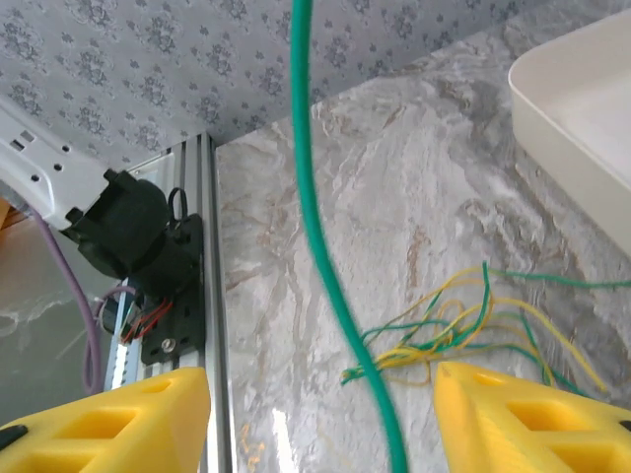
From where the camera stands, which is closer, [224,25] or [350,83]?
[224,25]

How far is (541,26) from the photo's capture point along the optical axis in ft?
1.73

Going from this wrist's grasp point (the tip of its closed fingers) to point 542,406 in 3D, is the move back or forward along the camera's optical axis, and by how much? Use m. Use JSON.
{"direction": "back", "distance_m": 0.022}

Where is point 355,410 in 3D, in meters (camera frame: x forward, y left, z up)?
(0.301, -0.030, -0.136)

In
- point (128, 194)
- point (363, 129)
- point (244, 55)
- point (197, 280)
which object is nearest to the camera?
point (128, 194)

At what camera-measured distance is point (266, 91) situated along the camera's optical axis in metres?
0.64

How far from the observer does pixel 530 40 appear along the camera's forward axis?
20.33 inches

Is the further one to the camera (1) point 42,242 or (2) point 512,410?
(1) point 42,242

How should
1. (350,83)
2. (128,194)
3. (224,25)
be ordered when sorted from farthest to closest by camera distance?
(350,83)
(224,25)
(128,194)

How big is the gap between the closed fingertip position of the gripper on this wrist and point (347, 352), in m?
0.25

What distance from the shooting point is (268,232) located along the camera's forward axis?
1.502 ft

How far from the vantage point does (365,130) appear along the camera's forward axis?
1.691 feet

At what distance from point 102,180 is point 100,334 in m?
0.21

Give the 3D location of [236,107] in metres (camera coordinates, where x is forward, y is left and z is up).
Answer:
(0.647, 0.136, 0.218)

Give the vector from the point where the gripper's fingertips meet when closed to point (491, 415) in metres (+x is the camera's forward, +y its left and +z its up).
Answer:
(-0.027, -0.029, 0.005)

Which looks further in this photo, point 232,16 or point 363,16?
point 363,16

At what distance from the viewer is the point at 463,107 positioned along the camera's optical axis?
47.7cm

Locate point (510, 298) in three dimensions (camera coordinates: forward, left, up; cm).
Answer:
(31.4, -15.9, -5.0)

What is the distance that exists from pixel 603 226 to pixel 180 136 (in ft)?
2.00

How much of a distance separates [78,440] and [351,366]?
0.28 metres

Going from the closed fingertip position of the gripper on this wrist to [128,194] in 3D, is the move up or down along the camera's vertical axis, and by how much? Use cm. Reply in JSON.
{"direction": "up", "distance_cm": 7.4}

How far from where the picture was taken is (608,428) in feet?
0.20

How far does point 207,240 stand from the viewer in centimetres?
48.2

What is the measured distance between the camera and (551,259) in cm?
32.2

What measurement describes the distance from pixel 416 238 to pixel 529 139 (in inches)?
5.57

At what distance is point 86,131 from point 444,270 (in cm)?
59.3

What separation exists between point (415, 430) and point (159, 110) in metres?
0.59
